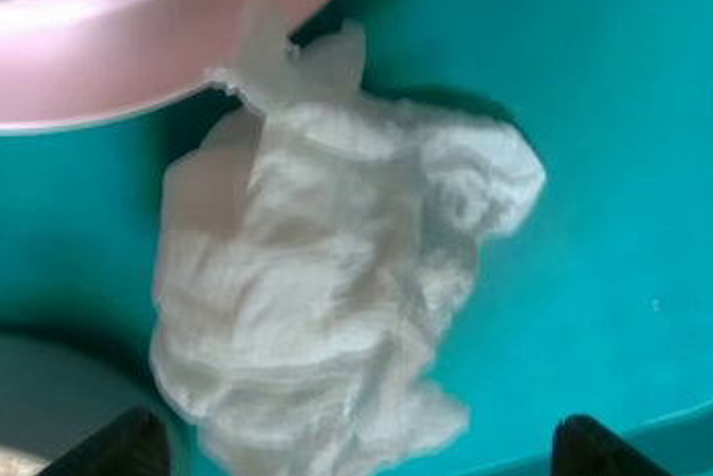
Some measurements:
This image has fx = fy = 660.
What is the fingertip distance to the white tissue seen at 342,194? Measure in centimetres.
Approx. 3.9 centimetres

